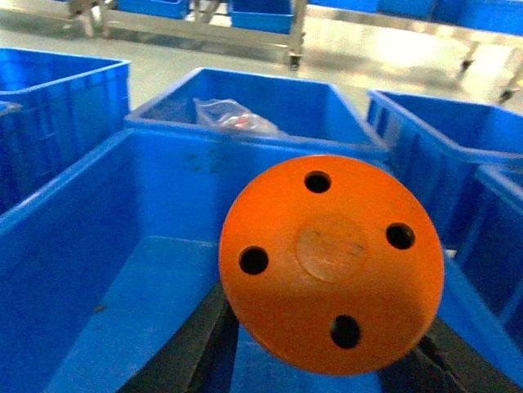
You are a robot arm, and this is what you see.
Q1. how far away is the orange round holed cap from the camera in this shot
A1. 64mm

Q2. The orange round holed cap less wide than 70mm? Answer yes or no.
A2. yes

